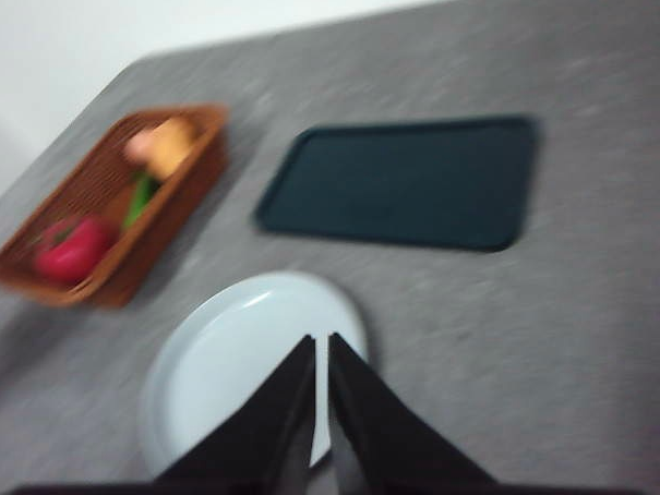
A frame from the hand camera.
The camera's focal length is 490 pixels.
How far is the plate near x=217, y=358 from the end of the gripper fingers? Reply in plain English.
From the end effector fingertips to the plate near x=217, y=358 it is 31.6 cm.
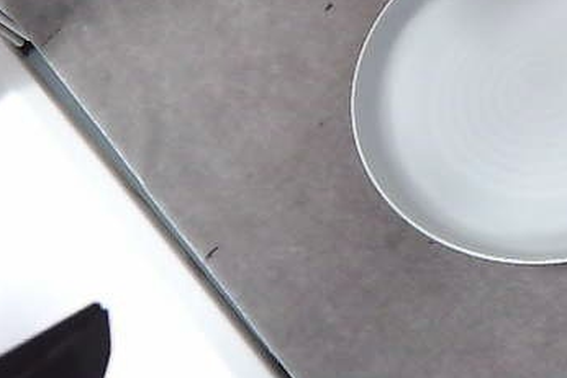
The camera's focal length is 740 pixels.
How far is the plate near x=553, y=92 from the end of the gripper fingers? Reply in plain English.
From the end effector fingertips to the plate near x=553, y=92 it is 26.3 cm.
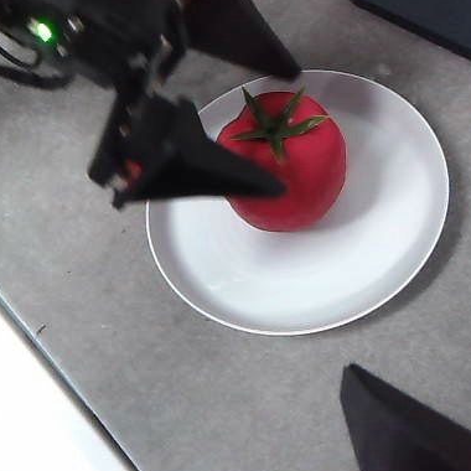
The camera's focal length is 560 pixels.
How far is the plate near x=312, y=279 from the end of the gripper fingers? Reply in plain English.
From the end effector fingertips to the plate near x=312, y=279 it is 23.7 cm.
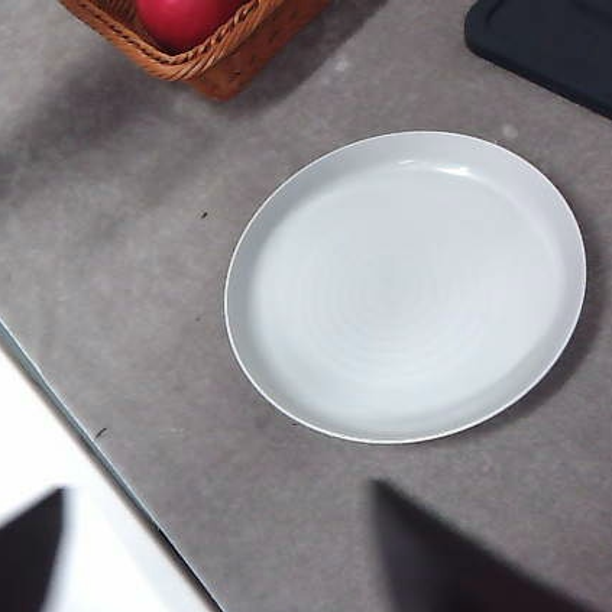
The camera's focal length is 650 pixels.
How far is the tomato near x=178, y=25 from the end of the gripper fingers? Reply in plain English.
From the end effector fingertips to the tomato near x=178, y=25 it is 40.9 cm.
